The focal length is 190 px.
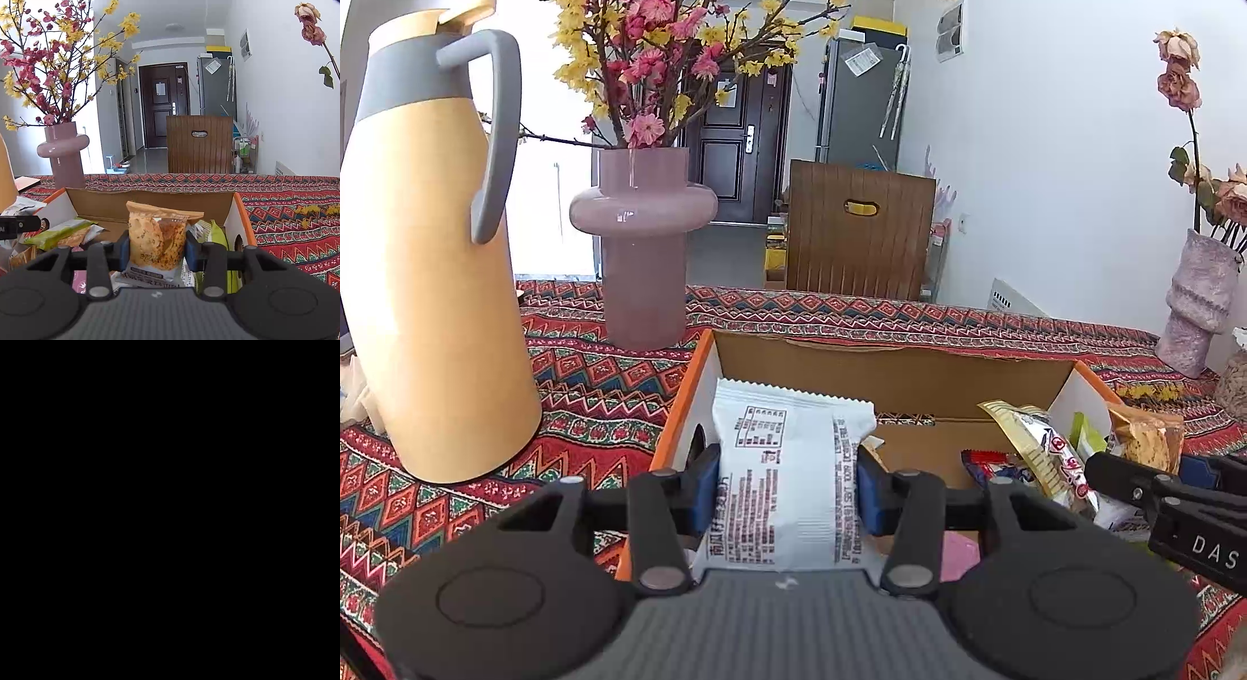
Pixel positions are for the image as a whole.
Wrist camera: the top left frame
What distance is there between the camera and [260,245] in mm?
268

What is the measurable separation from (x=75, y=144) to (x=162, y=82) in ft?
14.196

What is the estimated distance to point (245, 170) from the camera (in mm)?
1944

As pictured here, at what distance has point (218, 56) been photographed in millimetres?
2589

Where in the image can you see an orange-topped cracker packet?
(159,240)

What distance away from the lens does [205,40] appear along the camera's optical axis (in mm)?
3578

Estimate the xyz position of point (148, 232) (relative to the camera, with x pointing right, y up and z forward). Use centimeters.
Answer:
(-1.3, -3.8, 11.6)

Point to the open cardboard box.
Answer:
[152,201]

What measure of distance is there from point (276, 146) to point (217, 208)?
132.9cm

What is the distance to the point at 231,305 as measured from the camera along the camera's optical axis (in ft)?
0.150

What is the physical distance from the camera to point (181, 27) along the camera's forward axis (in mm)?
3041

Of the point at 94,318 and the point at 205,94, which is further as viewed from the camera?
the point at 205,94

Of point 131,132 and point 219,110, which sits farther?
point 131,132

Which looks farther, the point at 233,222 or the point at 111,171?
the point at 111,171

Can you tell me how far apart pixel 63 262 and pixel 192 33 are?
4.346m

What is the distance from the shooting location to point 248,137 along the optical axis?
6.153ft

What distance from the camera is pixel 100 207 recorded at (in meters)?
0.345

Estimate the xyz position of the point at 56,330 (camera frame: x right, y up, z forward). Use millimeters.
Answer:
(-28, -40, 30)

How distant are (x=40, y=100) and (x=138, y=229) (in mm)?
379
